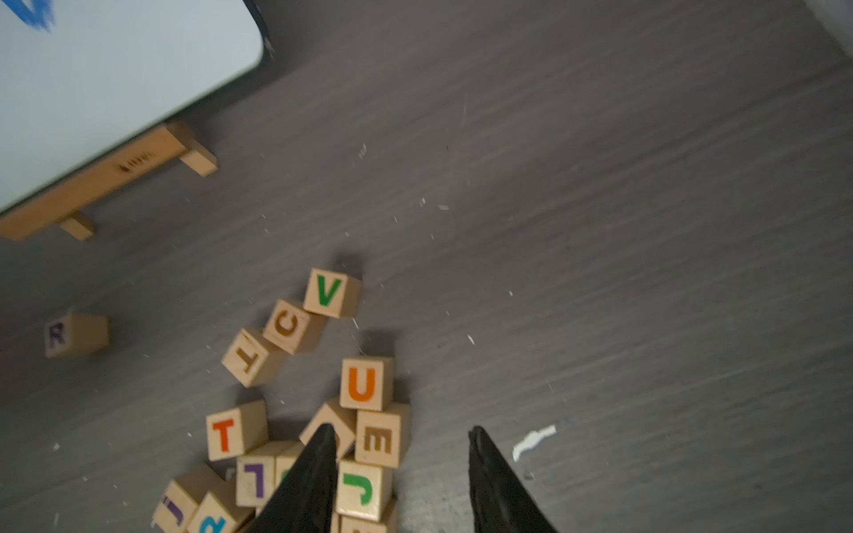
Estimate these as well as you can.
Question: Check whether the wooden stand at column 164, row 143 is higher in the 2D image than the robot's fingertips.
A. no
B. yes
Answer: B

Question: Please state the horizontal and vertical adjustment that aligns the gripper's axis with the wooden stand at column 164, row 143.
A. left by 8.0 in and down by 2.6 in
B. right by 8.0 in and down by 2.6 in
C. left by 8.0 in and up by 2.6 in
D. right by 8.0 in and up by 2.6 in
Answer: C

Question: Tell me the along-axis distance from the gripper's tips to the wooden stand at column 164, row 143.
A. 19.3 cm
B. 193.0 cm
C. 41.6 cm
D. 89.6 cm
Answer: A

